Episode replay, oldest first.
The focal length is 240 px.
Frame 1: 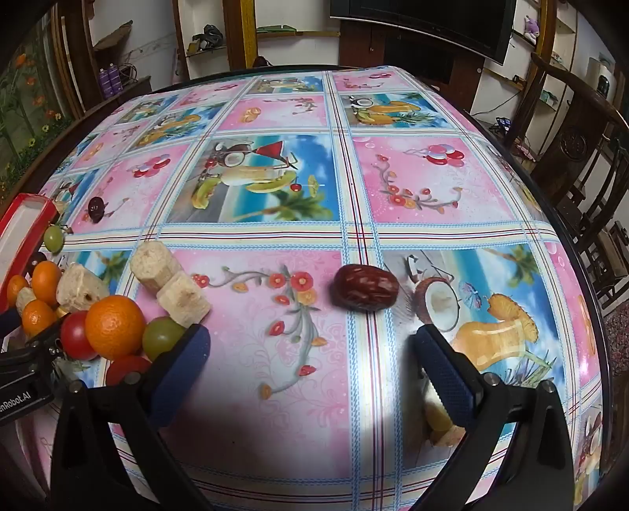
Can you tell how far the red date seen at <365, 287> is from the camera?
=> 0.109 m.
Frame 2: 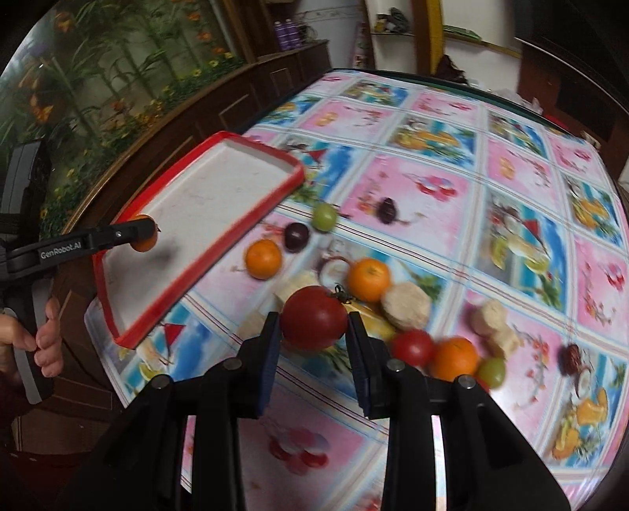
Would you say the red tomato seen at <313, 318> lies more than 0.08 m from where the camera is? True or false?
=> True.
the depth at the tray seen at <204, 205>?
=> 0.293 m.
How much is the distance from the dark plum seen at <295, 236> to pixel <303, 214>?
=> 0.049 m.
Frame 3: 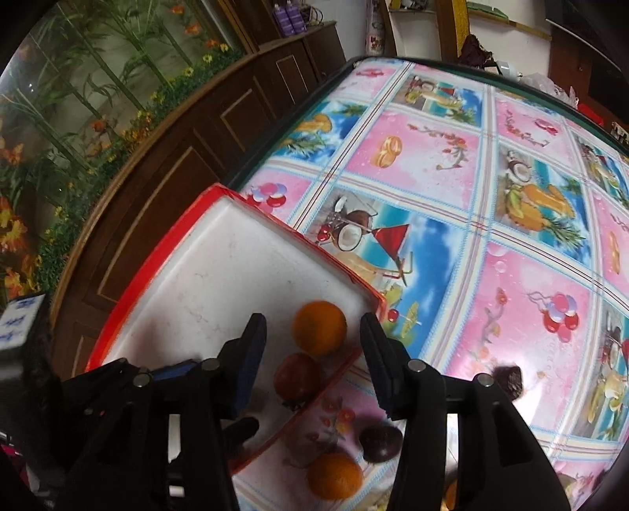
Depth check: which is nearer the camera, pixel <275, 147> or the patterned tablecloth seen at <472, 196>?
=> The patterned tablecloth seen at <472, 196>.
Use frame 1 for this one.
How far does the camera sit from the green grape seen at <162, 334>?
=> 0.089 m.
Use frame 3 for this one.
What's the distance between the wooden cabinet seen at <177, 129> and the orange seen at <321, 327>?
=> 0.916 m.
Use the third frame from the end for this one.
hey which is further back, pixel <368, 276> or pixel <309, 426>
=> Pixel <368, 276>.
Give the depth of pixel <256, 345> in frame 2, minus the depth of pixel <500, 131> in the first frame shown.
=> -1.082 m.
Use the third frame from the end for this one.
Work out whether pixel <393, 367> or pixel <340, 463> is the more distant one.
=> Pixel <393, 367>.
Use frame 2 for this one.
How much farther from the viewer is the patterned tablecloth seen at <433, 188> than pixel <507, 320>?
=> 0.087 m.
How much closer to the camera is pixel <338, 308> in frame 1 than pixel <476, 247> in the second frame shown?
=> 0.073 m.
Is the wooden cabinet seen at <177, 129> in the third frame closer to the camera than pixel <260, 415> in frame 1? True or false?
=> False.
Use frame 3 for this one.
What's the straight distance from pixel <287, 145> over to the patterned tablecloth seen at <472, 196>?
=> 0.211 m.
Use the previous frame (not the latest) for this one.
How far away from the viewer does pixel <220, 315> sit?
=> 0.213 m.
